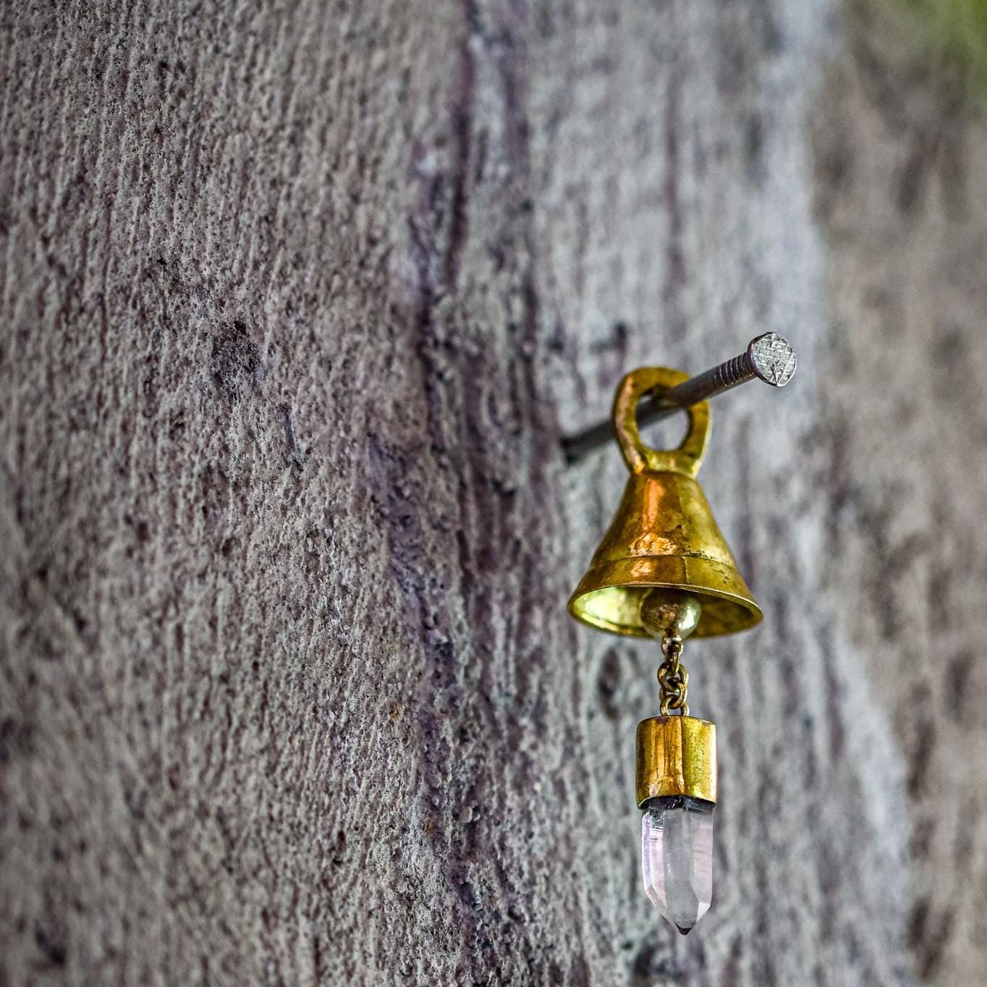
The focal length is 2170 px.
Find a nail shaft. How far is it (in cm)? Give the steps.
Position in the image: (697, 388)
Opposite edges: (563, 449), (791, 349)
Size in pixels = √((791 − 563)² + (449 − 349)²) = 249 px
True size ≈ 3.1 cm
Depth = focal length × true size ÷ size in pixels = 2170 × 3.1 ÷ 249 = 27.0 cm
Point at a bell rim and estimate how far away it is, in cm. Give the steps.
Position in the image: (647, 584)
Opposite edges: (572, 592), (757, 603)
Size in pixels = √((757 − 572)² + (603 − 592)²) = 185 px
True size ≈ 2.3 cm
Depth = focal length × true size ÷ size in pixels = 2170 × 2.3 ÷ 185 = 27.0 cm
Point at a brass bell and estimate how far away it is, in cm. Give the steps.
Position in the image: (674, 606)
Opposite edges: (669, 918), (674, 371)
Size in pixels = √((674 − 669)² + (918 − 371)²) = 547 px
True size ≈ 6.9 cm
Depth = focal length × true size ÷ size in pixels = 2170 × 6.9 ÷ 547 = 27.4 cm
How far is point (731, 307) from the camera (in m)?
0.349
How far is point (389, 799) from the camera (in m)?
0.284
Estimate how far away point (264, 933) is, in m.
0.277
